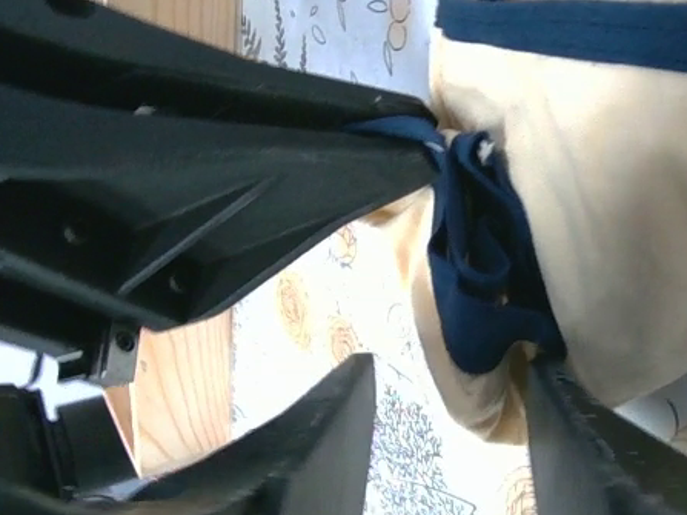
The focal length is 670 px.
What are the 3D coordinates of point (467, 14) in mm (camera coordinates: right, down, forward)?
(23, -44, 119)

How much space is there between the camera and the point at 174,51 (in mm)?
148

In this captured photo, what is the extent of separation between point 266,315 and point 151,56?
0.173m

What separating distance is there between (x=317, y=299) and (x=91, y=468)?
0.881 feet

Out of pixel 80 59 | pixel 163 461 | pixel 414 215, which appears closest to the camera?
pixel 80 59

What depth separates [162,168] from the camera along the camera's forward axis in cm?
13.6

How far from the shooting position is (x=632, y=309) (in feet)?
0.359

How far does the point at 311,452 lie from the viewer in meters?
0.092

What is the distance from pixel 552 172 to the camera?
0.113 meters

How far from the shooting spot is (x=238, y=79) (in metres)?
0.148

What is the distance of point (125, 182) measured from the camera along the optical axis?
142mm

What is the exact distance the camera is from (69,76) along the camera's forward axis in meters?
0.146

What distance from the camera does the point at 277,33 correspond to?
25.1 cm

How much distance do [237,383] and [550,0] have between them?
0.929ft

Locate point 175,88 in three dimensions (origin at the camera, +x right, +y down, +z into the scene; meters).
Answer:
(-0.034, -0.035, 0.148)

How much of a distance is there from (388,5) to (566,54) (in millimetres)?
96

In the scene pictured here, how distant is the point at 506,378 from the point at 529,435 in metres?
0.016

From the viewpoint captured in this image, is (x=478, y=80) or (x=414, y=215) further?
(x=414, y=215)

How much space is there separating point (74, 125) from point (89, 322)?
2.25 inches

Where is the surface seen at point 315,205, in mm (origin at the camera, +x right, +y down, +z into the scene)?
(-6, -12, 155)

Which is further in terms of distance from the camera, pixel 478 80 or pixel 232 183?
pixel 232 183

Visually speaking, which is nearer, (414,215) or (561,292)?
(561,292)

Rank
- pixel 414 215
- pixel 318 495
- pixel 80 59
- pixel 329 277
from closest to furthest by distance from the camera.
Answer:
1. pixel 318 495
2. pixel 80 59
3. pixel 414 215
4. pixel 329 277
